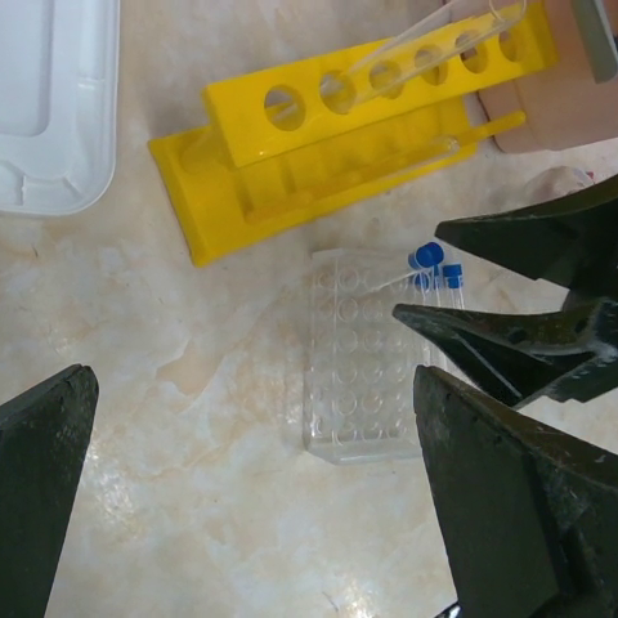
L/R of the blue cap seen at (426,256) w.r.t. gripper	right
